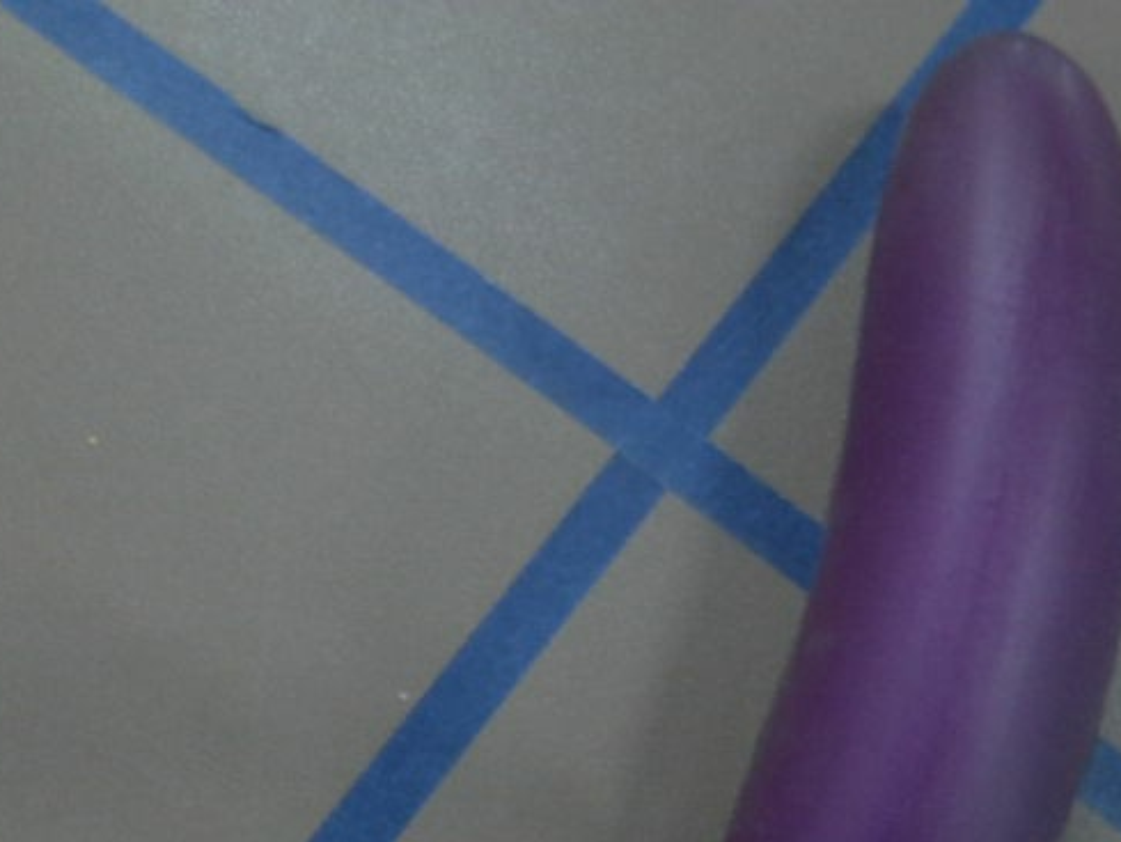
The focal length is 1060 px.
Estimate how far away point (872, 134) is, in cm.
17.5
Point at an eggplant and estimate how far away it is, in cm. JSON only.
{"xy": [924, 744], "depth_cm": 12.7}
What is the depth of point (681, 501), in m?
0.165
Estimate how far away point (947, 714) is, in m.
0.127
